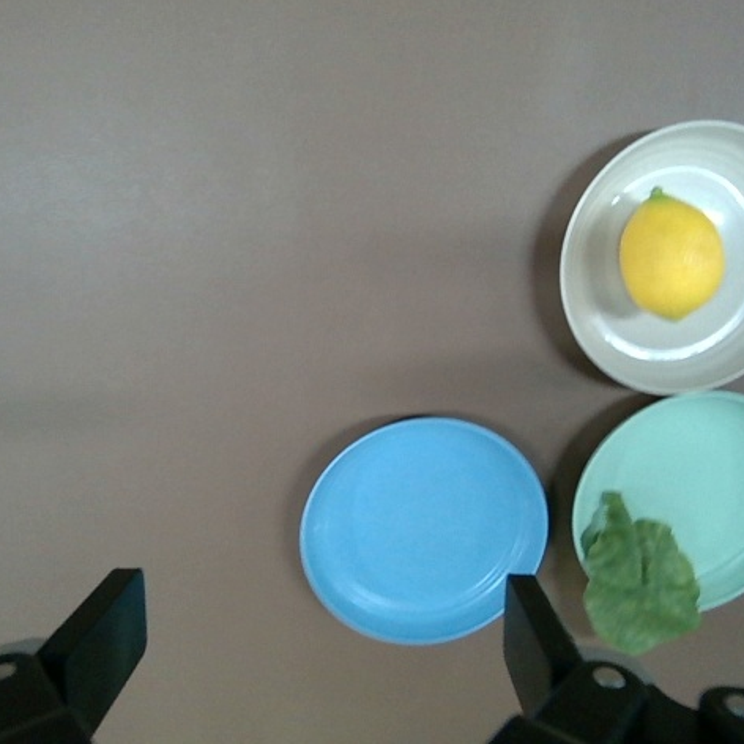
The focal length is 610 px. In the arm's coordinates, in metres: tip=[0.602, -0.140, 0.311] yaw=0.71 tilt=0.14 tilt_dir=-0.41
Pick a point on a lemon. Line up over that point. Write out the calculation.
Lemon: at (672, 264)
Going straight down, the gripper lands at: (325, 368)
Error right in the picture ≈ 0.232 m
Error up in the picture ≈ 0.078 m
Picture right, in the arm's axes = (cos(yaw), sin(yaw)) = (cos(0.71), sin(0.71)) = (0.758, 0.652)
Picture up, in the arm's axes = (-sin(yaw), cos(yaw)) = (-0.652, 0.758)
Move = error right * picture right + error up * picture up = 0.232 * (0.758, 0.652) + 0.078 * (-0.652, 0.758) = (0.125, 0.210) m
New position = tip + move = (0.602, -0.140) + (0.125, 0.210) = (0.727, 0.070) m
Length of the move = sqrt(0.125^2 + 0.210^2) = 0.244 m
Lined up before the move (within 0.02 m)? 0.244 >= 0.02, so no
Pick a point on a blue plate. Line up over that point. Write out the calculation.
Blue plate: at (420, 519)
Going straight down, the gripper lands at: (325, 368)
Error right in the picture ≈ 0.073 m
Error up in the picture ≈ -0.127 m
Picture right, in the arm's axes = (cos(yaw), sin(yaw)) = (cos(0.71), sin(0.71)) = (0.758, 0.652)
Picture up, in the arm's axes = (-sin(yaw), cos(yaw)) = (-0.652, 0.758)
Move = error right * picture right + error up * picture up = 0.073 * (0.758, 0.652) + (-0.127) * (-0.652, 0.758) = (0.138, -0.049) m
New position = tip + move = (0.602, -0.140) + (0.138, -0.049) = (0.740, -0.189) m
Length of the move = sqrt(0.138^2 + (-0.049)^2) = 0.146 m
Lined up before the move (within 0.02 m)? 0.146 >= 0.02, so no
